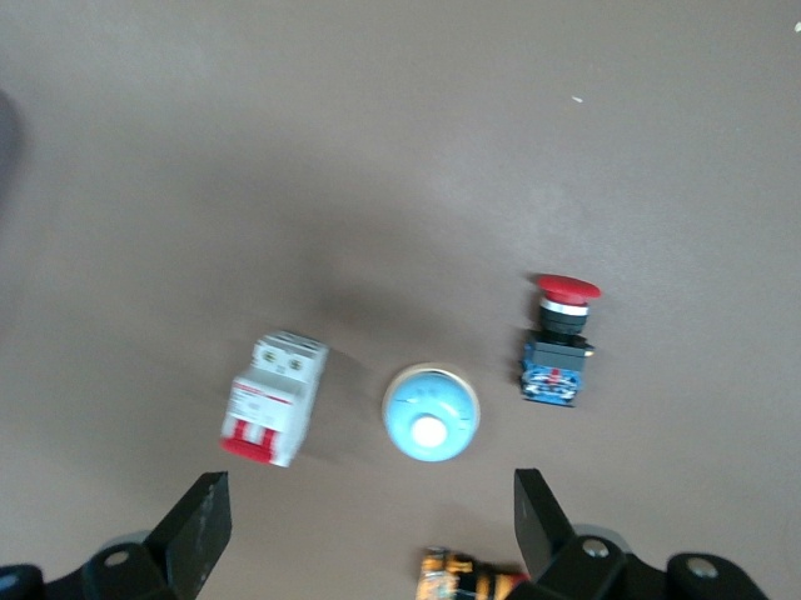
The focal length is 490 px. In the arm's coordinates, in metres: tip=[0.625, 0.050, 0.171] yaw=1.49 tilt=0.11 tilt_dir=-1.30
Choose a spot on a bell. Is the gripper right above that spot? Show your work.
Bell: at (429, 413)
Where the gripper would land: (412, 349)
Gap right in the picture: about 0.013 m
Gap up in the picture: about -0.029 m
Picture right, in the arm's axes = (cos(yaw), sin(yaw)) = (cos(1.49), sin(1.49)) = (0.081, 0.997)
Picture up, in the arm's axes = (-sin(yaw), cos(yaw)) = (-0.997, 0.081)
Move = gap right * picture right + gap up * picture up = 0.013 * (0.081, 0.997) + (-0.029) * (-0.997, 0.081) = (0.030, 0.011) m
Target = tip + move = (0.625, 0.050) + (0.030, 0.011) = (0.655, 0.061) m
Distance to move = sqrt(0.030^2 + 0.011^2) = 0.032 m
Lined up (within 0.02 m)? 0.032 >= 0.02, so no
